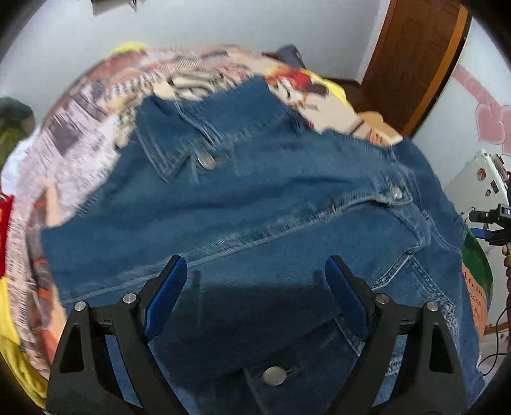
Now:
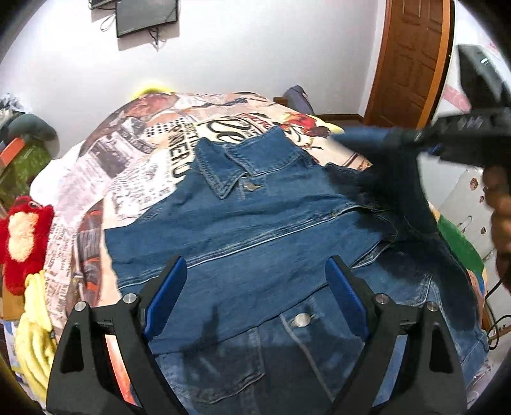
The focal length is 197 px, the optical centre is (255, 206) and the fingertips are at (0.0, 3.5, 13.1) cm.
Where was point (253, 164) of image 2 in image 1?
[217, 128]
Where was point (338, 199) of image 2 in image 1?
[343, 183]
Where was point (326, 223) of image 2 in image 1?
[322, 223]
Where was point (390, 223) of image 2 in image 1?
[412, 223]
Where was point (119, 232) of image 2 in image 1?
[53, 231]
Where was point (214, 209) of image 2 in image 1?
[155, 199]
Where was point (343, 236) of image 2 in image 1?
[348, 242]
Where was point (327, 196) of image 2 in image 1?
[326, 179]
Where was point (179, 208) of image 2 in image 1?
[116, 197]
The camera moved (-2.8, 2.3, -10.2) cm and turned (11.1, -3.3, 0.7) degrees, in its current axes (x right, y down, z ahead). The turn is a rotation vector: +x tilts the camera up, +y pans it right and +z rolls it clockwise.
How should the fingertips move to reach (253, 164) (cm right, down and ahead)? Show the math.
In image 1: (217, 128)
Lens distortion: too large to triangulate
Depth ≈ 32.3 cm
Right of the camera = (x - centre x) · depth / focal length = (253 - 255) · 32.3 / 197 = -0.3 cm
Down from the camera = (y - centre y) · depth / focal length = (164 - 206) · 32.3 / 197 = -6.9 cm
Offset = (right, down, depth) - fingertips = (-0.3, -6.9, 32.3) - (0.0, 3.5, 13.1) = (-0.3, -10.4, 19.2) cm
If I closed now, would that point be between the fingertips? no
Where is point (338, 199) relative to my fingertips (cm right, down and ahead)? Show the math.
In image 1: (343, 183)
Lens distortion: small
Without the rotation = (343, 183) rotated by (-11.1, 3.3, -0.7) degrees = (357, 220)
Disparity in y = 220 - 199 = 21 px
Pixels from centre = 220 - 206 = 14 px
Depth = (focal length · move down - pixels from centre · move ahead) / disparity = (197 · 2.3 - 14 · (-10.2)) / 21 = (453.1 - (-142.8)) / 21 = 595.9 / 21 = 28.4 cm
Right of the camera ≈ 12.8 cm
Down from the camera ≈ -1.1 cm
Offset = (right, down, depth) - fingertips = (12.8, -1.1, 28.4) - (0.0, 3.5, 13.1) = (12.8, -4.6, 15.3) cm
If I closed now, would that point be between the fingertips? no
